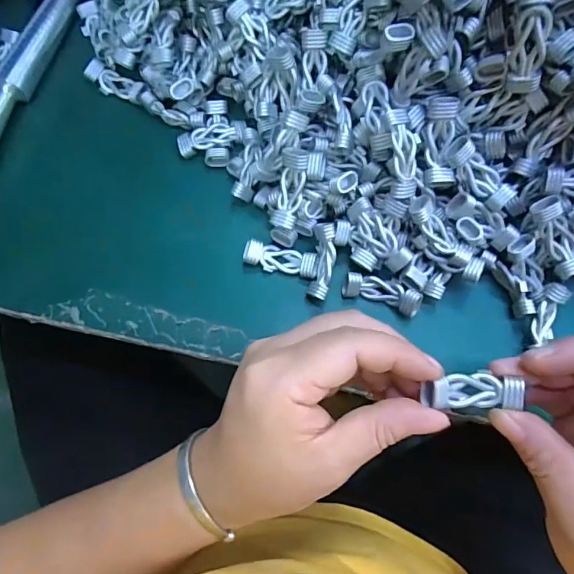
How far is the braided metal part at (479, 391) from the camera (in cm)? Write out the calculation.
Endpoints: (420, 392), (525, 391)
True span ≈ 4.6 cm
Span in pixels = sqrt((525 - 420)^2 + (392 - 391)^2) = 105 px
Focal length ≈ 450 px
Depth = focal length * true span / span in pixels = 450 * 4.6 / 105 = 19.7 cm
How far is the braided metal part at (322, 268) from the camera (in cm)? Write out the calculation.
Endpoints: (328, 223), (319, 302)
True span ≈ 4.7 cm
Span in pixels = sqrt((328 - 319)^2 + (302 - 223)^2) = 80 px
Depth = focal length * true span / span in pixels = 450 * 4.7 / 80 = 26.4 cm
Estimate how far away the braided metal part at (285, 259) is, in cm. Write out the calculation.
Endpoints: (243, 252), (317, 269)
True span ≈ 4.6 cm
Span in pixels = sqrt((317 - 243)^2 + (269 - 252)^2) = 76 px
Depth = focal length * true span / span in pixels = 450 * 4.6 / 76 = 27.2 cm
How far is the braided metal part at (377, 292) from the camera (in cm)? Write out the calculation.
Endpoints: (345, 282), (420, 306)
True span ≈ 4.6 cm
Span in pixels = sqrt((420 - 345)^2 + (306 - 282)^2) = 79 px
Depth = focal length * true span / span in pixels = 450 * 4.6 / 79 = 26.2 cm
